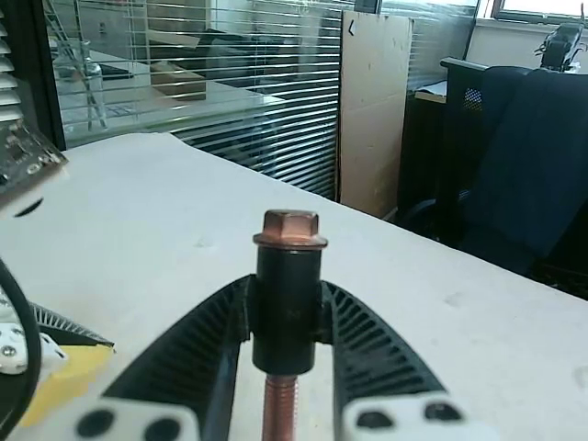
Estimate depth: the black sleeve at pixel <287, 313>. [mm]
126 mm
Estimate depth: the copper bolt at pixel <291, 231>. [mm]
125 mm
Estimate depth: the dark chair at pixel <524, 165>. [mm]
596 mm
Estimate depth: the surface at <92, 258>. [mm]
434 mm
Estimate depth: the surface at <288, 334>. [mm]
127 mm
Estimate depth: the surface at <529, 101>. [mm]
580 mm
